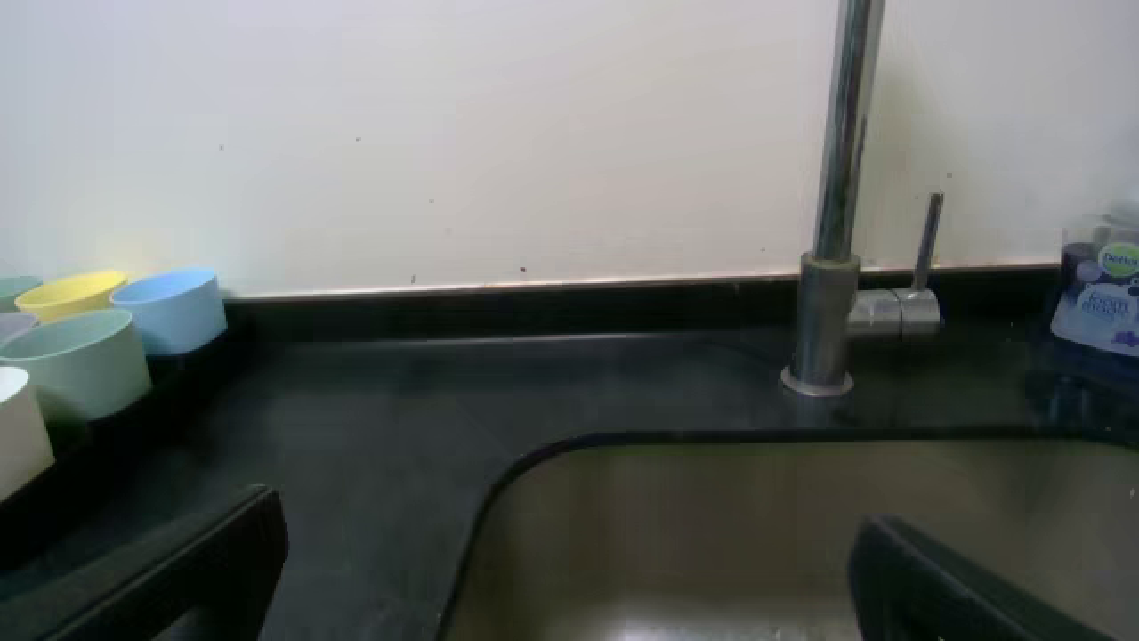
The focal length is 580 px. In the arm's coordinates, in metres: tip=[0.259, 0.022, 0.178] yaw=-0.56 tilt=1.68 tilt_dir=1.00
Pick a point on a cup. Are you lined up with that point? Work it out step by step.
Cup: at (171, 301)
Where the gripper would land if lowered straight down: below the picture
Error right in the picture ≈ -0.327 m
Error up in the picture ≈ 0.292 m
Picture right, in the arm's axes = (cos(yaw), sin(yaw)) = (cos(-0.56), sin(-0.56)) = (0.847, -0.531)
Picture up, in the arm's axes = (-sin(yaw), cos(yaw)) = (0.531, 0.847)
Move = error right * picture right + error up * picture up = -0.327 * (0.847, -0.531) + 0.292 * (0.531, 0.847) = (-0.122, 0.421) m
Goal = tip + move = (0.259, 0.022) + (-0.122, 0.421) = (0.137, 0.443) m
Distance to move = sqrt((-0.122)^2 + 0.421^2) = 0.438 m
Lined up (within 0.02 m)? 0.438 >= 0.02, so no
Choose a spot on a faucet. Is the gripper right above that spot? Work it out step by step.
Faucet: at (844, 312)
Where the gripper would land if lowered straight down: below the picture
Error right in the picture ≈ 0.132 m
Error up in the picture ≈ 0.237 m
Picture right, in the arm's axes = (cos(yaw), sin(yaw)) = (cos(-0.56), sin(-0.56)) = (0.847, -0.531)
Picture up, in the arm's axes = (-sin(yaw), cos(yaw)) = (0.531, 0.847)
Move = error right * picture right + error up * picture up = 0.132 * (0.847, -0.531) + 0.237 * (0.531, 0.847) = (0.238, 0.131) m
Goal = tip + move = (0.259, 0.022) + (0.238, 0.131) = (0.497, 0.153) m
Distance to move = sqrt(0.238^2 + 0.131^2) = 0.272 m
Lined up (within 0.02 m)? 0.272 >= 0.02, so no
